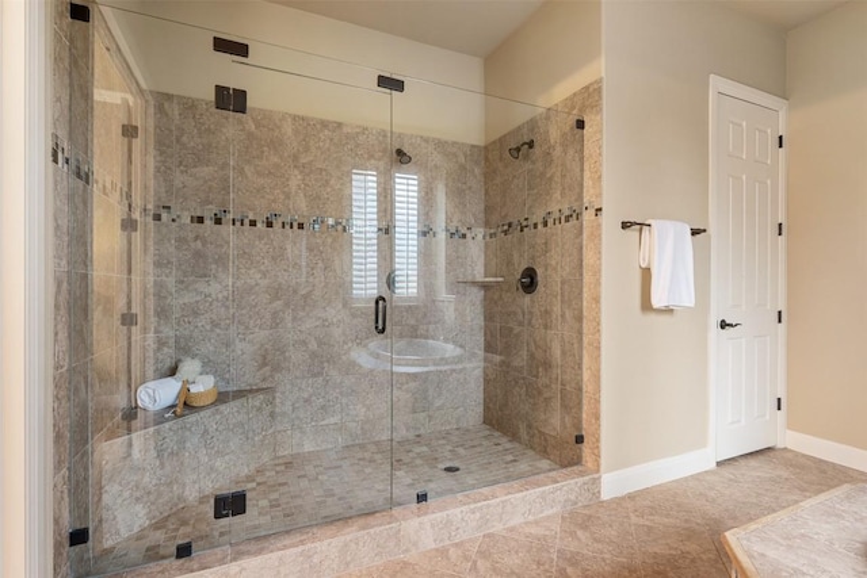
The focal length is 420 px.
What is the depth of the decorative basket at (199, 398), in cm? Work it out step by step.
Edges: (185, 397), (217, 397)
Real size ~ 17.2 cm
Size in pixels = 217 - 185 = 32 px
Distance from the camera = focal length * real size / size in pixels = 420 * 17.2 / 32 = 225.8 cm
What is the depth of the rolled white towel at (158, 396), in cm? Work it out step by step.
Edges: (136, 397), (180, 387)
Real size ~ 22.6 cm
Size in pixels = sqrt((180 - 136)**2 + (397 - 387)**2) = 45 px
Distance from the camera = focal length * real size / size in pixels = 420 * 22.6 / 45 = 210.9 cm
